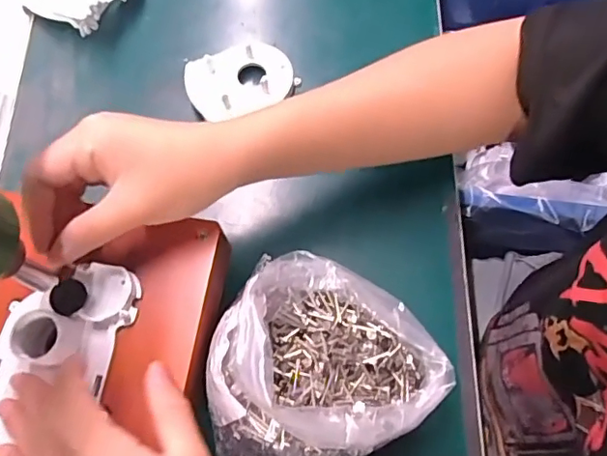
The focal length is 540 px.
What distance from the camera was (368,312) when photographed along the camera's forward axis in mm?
301

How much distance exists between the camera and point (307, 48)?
441 mm

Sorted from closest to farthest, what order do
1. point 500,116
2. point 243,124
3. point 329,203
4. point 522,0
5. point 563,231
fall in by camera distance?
point 243,124, point 500,116, point 329,203, point 563,231, point 522,0

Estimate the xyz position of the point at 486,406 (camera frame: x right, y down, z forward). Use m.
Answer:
(0.130, 0.126, 0.382)

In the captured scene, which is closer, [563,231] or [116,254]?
[116,254]

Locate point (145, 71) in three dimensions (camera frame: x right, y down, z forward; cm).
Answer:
(-13.1, -12.9, 44.8)

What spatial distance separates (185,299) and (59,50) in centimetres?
27.5

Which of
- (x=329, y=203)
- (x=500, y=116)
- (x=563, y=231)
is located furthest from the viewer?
(x=563, y=231)

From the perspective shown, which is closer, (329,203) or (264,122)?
(264,122)

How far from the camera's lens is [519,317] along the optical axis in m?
0.341

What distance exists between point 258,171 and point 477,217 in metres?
0.312

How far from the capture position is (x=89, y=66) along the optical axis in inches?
17.65

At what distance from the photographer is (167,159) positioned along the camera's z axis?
0.907 feet

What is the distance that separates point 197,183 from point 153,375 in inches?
4.05

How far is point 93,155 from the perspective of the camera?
0.878ft

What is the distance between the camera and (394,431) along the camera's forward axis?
27.7 cm

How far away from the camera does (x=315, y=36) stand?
44.5 cm

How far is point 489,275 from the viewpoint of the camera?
0.558 meters

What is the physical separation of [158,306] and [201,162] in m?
0.088

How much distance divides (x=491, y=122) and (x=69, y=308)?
0.280m

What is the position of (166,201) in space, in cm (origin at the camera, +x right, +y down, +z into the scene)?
(-7.2, -1.4, 28.3)

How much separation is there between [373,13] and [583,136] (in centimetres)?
21.9

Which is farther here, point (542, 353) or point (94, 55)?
point (94, 55)
